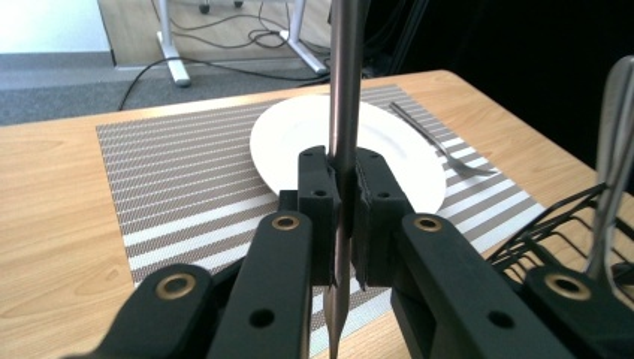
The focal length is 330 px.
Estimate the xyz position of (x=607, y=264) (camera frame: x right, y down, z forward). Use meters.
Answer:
(0.173, 0.050, 0.192)

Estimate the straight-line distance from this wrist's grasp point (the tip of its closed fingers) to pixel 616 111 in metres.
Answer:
0.193

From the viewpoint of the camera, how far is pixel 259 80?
164.1cm

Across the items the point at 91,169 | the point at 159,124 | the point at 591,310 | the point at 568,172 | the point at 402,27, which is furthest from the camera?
the point at 402,27

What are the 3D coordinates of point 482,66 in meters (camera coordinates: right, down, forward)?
(0.644, -0.442, 1.260)

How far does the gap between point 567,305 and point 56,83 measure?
1.722m

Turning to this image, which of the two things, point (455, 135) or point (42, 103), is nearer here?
point (455, 135)

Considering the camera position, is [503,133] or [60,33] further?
[60,33]

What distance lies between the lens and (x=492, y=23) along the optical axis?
1.191m

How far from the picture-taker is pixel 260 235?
0.071 m

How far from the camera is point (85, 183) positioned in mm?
288

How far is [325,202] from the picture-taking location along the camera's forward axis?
81 millimetres

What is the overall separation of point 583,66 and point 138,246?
3.853 feet

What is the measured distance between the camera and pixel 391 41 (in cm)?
171.4

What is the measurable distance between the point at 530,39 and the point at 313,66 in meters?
1.067

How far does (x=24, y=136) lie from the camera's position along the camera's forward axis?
31.1 cm

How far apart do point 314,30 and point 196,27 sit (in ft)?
2.527

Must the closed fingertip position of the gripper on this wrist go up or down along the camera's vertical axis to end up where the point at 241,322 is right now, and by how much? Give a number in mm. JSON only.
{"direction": "down", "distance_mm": 27}

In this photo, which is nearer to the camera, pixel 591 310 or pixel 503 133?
pixel 591 310

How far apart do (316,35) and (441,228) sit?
7.601 ft

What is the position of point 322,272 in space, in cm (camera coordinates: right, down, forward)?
(0.1, 2.4, 8.5)

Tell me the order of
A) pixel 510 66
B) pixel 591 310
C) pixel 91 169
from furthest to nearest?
pixel 510 66, pixel 91 169, pixel 591 310

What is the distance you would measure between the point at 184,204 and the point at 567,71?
3.754 feet

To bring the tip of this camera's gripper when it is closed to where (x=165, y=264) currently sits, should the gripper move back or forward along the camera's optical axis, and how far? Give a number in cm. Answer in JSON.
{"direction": "forward", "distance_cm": 14.4}

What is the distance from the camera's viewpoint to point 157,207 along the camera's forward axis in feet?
0.938

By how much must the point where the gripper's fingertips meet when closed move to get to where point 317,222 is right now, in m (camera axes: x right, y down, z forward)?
(-0.005, 0.015, -0.026)

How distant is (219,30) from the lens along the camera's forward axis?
1.933m
